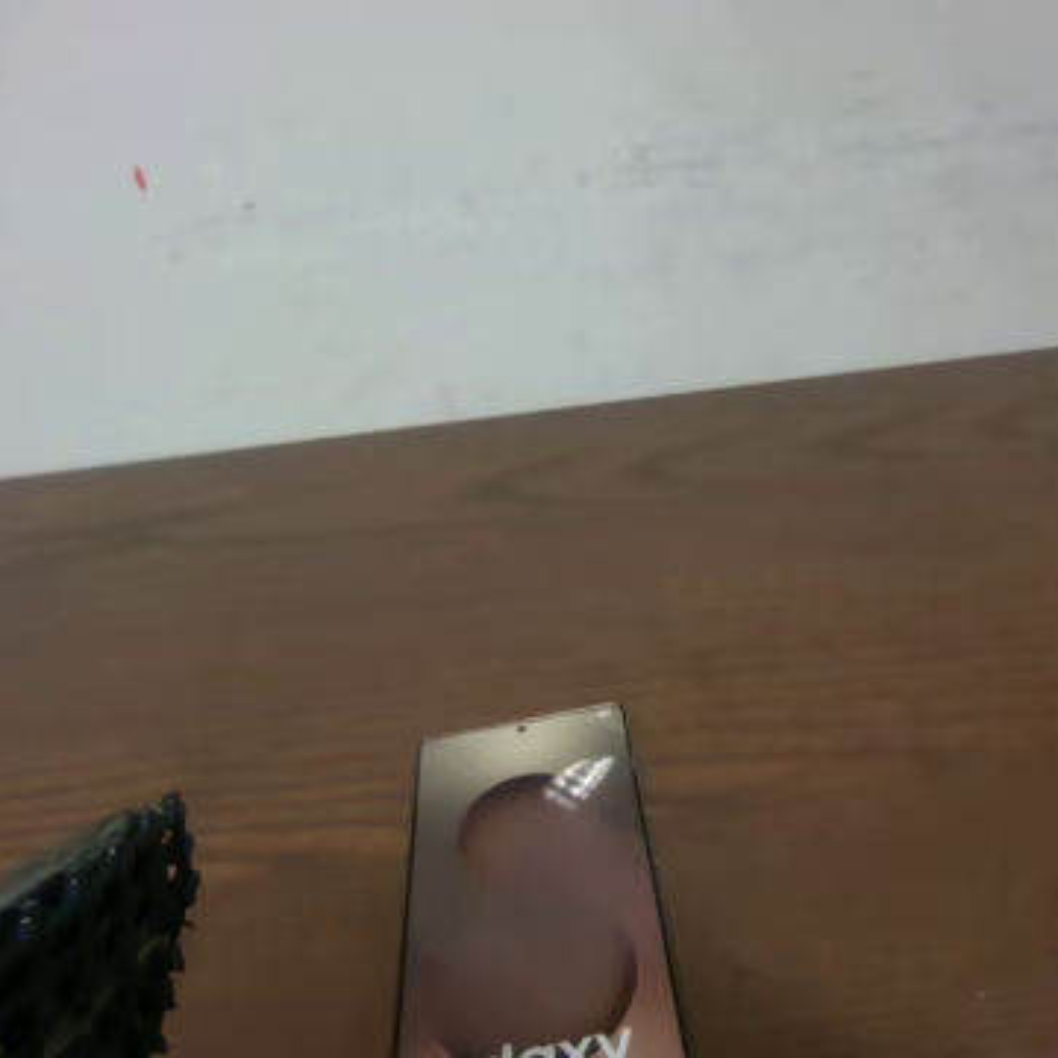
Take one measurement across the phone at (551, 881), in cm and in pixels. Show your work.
Real size ≈ 7.9 cm
Edge pixels: (409, 881), (656, 881)
Apparent size = 656 - 409 = 247 px
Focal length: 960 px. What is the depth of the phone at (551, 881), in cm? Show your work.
Distance = focal length · real size / apparent size = 960 · 7.9 / 247 = 30.7 cm
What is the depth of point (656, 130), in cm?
54.6
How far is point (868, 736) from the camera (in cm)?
34.5
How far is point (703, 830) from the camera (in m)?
0.31
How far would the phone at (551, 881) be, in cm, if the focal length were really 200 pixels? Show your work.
Distance = focal length · real size / apparent size = 200 · 7.9 / 247 = 6.4 cm
